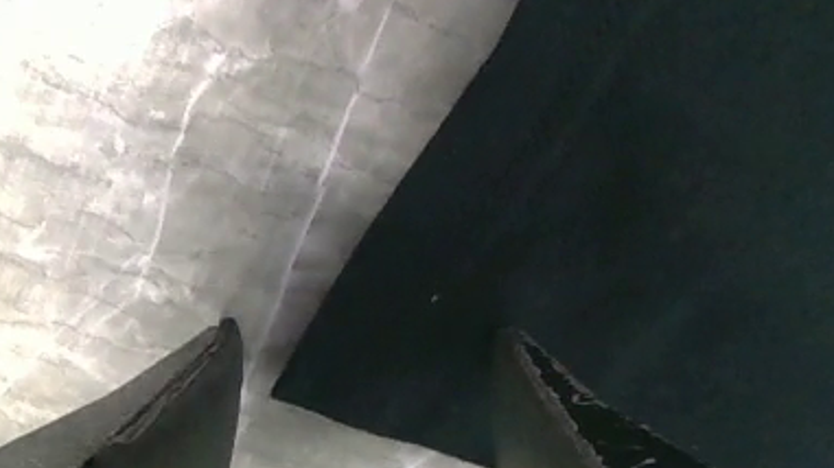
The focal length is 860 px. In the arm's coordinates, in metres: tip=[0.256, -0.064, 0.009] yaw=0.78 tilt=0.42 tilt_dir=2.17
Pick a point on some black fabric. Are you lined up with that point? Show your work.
Black fabric: pixel (767, 160)
Spot straight below the gripper: (362, 335)
Gap right in the picture ≈ 0.066 m
Gap up in the picture ≈ 0.034 m
Picture right, in the arm's axes = (cos(yaw), sin(yaw)) = (cos(0.78), sin(0.78)) = (0.711, 0.703)
Picture up, in the arm's axes = (-sin(yaw), cos(yaw)) = (-0.703, 0.711)
Move = gap right * picture right + gap up * picture up = 0.066 * (0.711, 0.703) + 0.034 * (-0.703, 0.711) = (0.023, 0.071) m
Target = tip + move = (0.256, -0.064) + (0.023, 0.071) = (0.279, 0.007) m
Distance to move = sqrt(0.023^2 + 0.071^2) = 0.075 m
Lined up (within 0.02 m)? 0.075 >= 0.02, so no
